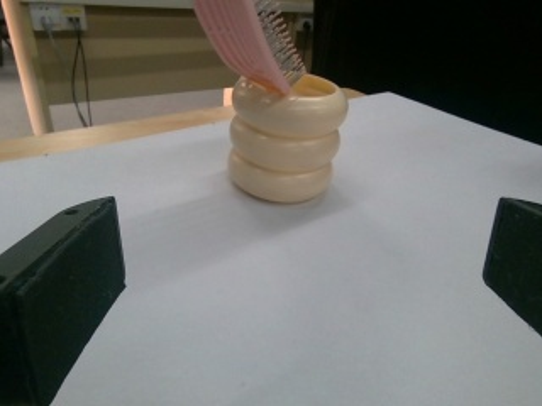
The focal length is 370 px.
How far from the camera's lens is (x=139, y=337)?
8.36 inches

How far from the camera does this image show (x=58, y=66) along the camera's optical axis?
133.5 cm

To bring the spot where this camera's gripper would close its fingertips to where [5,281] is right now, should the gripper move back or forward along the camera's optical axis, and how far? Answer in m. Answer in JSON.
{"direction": "back", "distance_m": 0.055}

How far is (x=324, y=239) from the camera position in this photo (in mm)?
309

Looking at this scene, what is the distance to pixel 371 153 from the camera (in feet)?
1.527

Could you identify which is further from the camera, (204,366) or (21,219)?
(21,219)

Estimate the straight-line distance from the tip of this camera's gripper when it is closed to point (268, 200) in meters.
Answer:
0.225

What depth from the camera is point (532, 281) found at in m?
0.081

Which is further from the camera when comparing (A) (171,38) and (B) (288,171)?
(A) (171,38)

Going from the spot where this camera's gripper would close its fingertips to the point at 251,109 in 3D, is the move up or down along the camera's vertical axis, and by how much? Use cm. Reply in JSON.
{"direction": "up", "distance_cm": 7.9}

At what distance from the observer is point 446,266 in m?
0.297

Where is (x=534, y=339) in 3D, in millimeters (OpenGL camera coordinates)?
(175, -90, -245)

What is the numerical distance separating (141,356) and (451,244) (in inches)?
10.37

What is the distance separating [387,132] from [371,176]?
147 millimetres

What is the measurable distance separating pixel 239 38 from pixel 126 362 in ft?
0.708

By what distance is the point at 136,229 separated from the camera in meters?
0.293

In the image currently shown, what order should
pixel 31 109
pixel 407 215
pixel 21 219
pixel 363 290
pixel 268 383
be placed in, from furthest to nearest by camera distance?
1. pixel 31 109
2. pixel 407 215
3. pixel 21 219
4. pixel 363 290
5. pixel 268 383

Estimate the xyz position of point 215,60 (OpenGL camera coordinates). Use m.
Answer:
(-0.261, 0.677, -1.730)

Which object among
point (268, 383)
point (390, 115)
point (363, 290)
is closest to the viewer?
point (268, 383)

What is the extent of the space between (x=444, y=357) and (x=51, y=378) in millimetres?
226

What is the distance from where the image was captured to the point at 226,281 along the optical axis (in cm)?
25.7

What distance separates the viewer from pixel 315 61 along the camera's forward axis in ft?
5.353

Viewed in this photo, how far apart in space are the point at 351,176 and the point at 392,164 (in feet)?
0.225

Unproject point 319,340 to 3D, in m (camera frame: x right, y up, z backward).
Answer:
(0.029, -0.084, -0.225)

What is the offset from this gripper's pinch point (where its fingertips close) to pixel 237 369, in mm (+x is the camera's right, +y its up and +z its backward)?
(-26, -91, -91)

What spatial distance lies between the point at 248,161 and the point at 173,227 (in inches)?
3.45

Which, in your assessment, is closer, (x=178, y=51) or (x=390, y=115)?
(x=390, y=115)
